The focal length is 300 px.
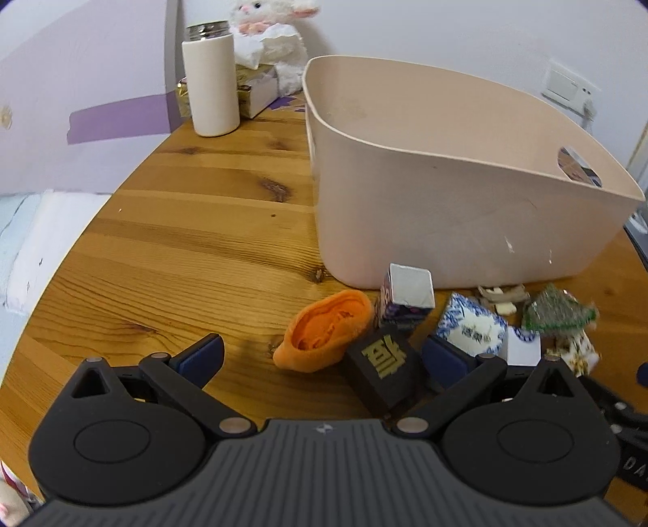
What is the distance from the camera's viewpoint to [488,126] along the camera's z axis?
29.2 centimetres

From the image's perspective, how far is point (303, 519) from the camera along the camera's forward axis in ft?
0.113

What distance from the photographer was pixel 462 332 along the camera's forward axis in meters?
0.169

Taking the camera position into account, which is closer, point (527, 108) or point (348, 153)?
point (348, 153)

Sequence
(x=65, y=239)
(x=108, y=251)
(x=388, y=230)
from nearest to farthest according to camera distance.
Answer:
(x=388, y=230)
(x=108, y=251)
(x=65, y=239)

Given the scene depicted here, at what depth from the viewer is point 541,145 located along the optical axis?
0.278 meters

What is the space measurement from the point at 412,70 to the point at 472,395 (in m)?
0.296

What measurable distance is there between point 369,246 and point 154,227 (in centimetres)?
19.6

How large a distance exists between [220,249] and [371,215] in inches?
5.31

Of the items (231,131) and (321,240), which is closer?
(321,240)

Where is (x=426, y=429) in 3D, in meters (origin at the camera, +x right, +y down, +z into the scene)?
(0.023, 0.038, 0.057)

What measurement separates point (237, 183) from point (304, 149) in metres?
0.095

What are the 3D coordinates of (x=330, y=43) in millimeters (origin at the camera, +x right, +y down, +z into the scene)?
(13, -425, 475)

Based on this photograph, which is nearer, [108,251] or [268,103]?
[108,251]

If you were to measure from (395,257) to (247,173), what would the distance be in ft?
0.642

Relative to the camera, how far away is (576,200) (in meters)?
0.129

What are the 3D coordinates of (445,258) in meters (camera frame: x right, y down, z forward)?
(0.074, -0.002, 0.173)

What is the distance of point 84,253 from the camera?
219 mm

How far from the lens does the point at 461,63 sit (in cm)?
45.8

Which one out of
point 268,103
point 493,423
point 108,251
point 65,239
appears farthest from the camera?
point 65,239

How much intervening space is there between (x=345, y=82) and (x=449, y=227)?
0.638 ft

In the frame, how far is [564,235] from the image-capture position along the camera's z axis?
0.158 m

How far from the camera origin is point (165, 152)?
0.329 m
